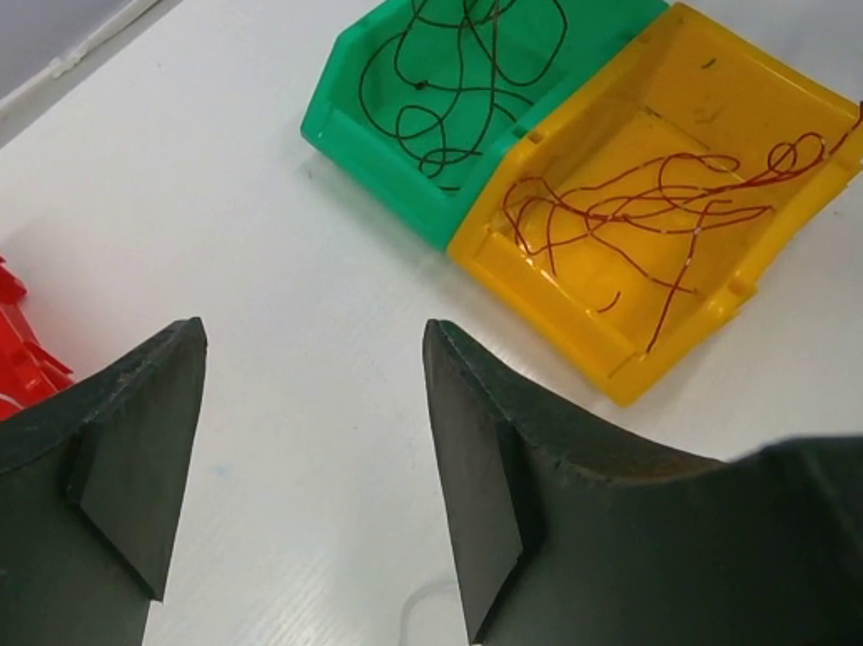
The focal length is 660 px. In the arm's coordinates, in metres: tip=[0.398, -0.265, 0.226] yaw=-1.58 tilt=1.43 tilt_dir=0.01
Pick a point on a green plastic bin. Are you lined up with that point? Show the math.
Green plastic bin: at (431, 192)
Spot straight below the gripper: (379, 503)
Error right in the image ≈ 0.038 m
Error up in the image ≈ 0.150 m
Image right, in the arm's axes = (cos(yaw), sin(yaw)) = (cos(-1.58), sin(-1.58)) = (-0.009, -1.000)
Image up, in the arm's axes = (-sin(yaw), cos(yaw)) = (1.000, -0.009)
Move = error right · image right + error up · image up = 0.038 · (-0.009, -1.000) + 0.150 · (1.000, -0.009) = (0.150, -0.039) m
Goal = tip + move = (0.398, -0.265) + (0.150, -0.039) = (0.548, -0.304) m
Length of the move = √(0.150² + (-0.039)²) = 0.155 m
Lined up (within 0.02 m)? 0.155 ≥ 0.02, so no
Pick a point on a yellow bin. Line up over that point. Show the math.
Yellow bin: at (576, 234)
Spot straight below the gripper: (379, 503)
Error right in the image ≈ 0.121 m
Error up in the image ≈ 0.144 m
Image right, in the arm's axes = (cos(yaw), sin(yaw)) = (cos(-1.58), sin(-1.58)) = (-0.009, -1.000)
Image up, in the arm's axes = (-sin(yaw), cos(yaw)) = (1.000, -0.009)
Move = error right · image right + error up · image up = 0.121 · (-0.009, -1.000) + 0.144 · (1.000, -0.009) = (0.143, -0.122) m
Goal = tip + move = (0.398, -0.265) + (0.143, -0.122) = (0.541, -0.387) m
Length of the move = √(0.143² + (-0.122)²) = 0.188 m
Lined up to begin with (within 0.02 m)? 0.188 ≥ 0.02, so no
